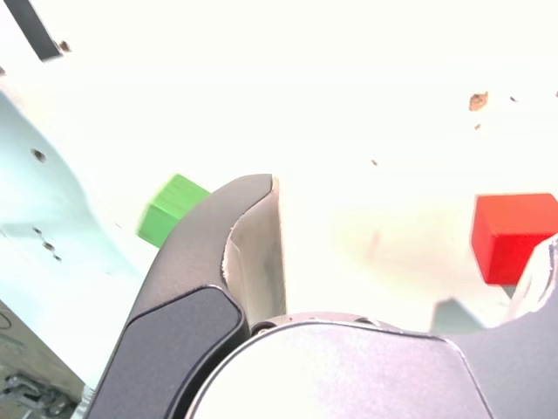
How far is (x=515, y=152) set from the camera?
19.3cm

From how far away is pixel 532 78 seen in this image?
0.17 m

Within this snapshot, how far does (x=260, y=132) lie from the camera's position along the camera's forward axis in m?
0.22

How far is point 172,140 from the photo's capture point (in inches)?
9.48

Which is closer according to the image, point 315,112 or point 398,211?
point 315,112

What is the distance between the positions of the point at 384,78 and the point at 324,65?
3.4 cm

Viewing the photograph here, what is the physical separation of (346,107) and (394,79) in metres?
0.03

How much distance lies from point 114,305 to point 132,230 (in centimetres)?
13.6

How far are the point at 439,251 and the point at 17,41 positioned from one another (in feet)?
1.05

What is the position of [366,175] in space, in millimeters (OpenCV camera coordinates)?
(59, -23, 223)

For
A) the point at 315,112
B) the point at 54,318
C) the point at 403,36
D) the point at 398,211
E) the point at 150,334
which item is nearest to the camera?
the point at 150,334

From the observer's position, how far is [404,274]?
266mm

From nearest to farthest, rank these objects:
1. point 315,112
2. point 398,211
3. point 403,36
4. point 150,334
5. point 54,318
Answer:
1. point 150,334
2. point 403,36
3. point 315,112
4. point 398,211
5. point 54,318

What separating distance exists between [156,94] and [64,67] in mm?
66

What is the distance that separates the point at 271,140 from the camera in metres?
0.22

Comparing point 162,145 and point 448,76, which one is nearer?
point 448,76

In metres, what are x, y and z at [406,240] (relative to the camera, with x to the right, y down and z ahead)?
(0.095, 0.022, 0.247)

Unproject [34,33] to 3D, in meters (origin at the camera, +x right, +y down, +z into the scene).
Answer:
(-0.155, -0.112, 0.215)

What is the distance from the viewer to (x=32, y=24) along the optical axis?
21.2cm

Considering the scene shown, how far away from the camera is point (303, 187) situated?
0.24 m

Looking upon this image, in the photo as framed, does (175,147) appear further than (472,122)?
Yes

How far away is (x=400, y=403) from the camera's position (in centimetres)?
4.9
